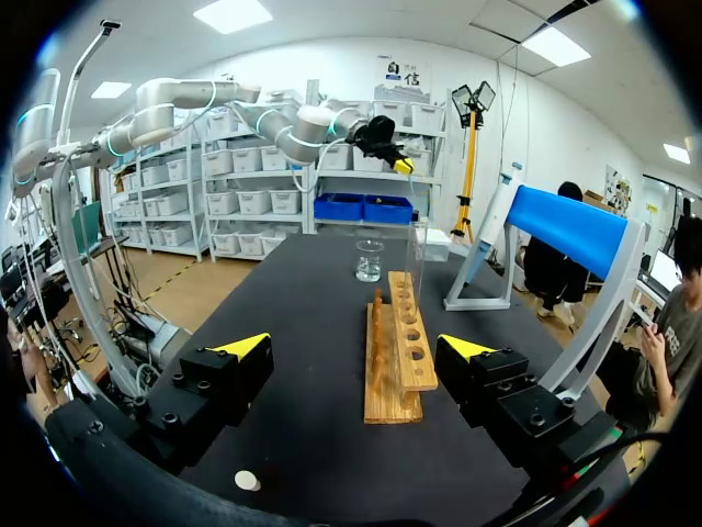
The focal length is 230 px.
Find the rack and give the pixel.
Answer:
[396, 352]

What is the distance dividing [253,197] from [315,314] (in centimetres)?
191.0

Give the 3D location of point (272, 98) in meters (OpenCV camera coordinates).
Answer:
(-0.766, -1.468, 1.672)

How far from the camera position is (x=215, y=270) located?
6.910 ft

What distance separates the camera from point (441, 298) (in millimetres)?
484

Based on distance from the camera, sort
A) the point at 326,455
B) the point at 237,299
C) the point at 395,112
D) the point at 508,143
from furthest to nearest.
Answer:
1. the point at 508,143
2. the point at 395,112
3. the point at 237,299
4. the point at 326,455

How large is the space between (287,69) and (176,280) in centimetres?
259.2

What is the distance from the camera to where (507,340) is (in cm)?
33.7

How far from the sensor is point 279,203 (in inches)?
80.79

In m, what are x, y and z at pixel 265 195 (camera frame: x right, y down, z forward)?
(-0.864, -0.592, 2.070)

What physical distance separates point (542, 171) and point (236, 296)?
3.301 m

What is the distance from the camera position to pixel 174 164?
186.1 centimetres

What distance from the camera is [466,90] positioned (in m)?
1.438

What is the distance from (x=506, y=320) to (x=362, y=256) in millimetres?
348

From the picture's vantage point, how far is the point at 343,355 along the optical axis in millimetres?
328

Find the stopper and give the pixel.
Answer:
(248, 479)

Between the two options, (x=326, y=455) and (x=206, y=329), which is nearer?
(x=326, y=455)

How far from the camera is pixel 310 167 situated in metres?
1.846

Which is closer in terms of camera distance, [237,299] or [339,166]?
[237,299]
